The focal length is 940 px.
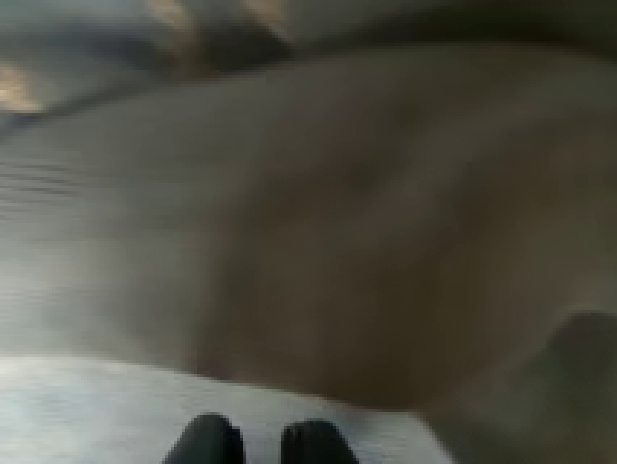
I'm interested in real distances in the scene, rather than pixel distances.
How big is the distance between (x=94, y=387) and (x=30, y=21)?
2.01 inches

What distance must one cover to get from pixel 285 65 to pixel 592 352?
4.0 cm

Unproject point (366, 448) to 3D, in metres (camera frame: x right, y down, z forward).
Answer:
(0.006, 0.023, 0.105)

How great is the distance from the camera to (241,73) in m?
0.087

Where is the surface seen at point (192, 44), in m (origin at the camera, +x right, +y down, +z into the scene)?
(-0.011, -0.018, 0.087)

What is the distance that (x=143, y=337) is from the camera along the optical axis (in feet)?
0.340

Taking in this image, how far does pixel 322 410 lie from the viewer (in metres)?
0.103

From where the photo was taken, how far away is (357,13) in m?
0.081

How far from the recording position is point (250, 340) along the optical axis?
0.101 metres

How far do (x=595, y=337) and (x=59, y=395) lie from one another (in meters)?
0.069

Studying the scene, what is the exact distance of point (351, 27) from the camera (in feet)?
0.271

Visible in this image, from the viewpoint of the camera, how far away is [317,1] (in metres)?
0.081

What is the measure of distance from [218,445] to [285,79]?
0.110ft

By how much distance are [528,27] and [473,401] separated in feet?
0.129

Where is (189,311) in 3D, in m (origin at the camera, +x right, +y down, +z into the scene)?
(-0.013, 0.008, 0.101)

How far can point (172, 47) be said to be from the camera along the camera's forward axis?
0.287 ft

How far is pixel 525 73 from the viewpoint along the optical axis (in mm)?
80
